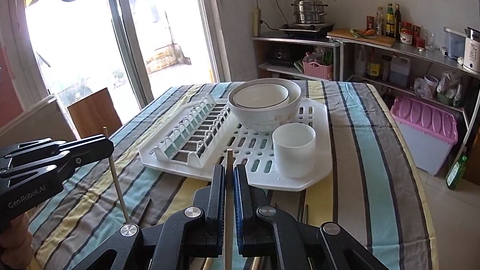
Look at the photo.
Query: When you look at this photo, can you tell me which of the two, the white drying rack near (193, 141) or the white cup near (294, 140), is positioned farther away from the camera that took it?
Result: white drying rack
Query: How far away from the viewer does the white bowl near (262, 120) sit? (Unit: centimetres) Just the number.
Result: 37.8
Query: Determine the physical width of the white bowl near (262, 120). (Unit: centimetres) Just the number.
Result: 13.4
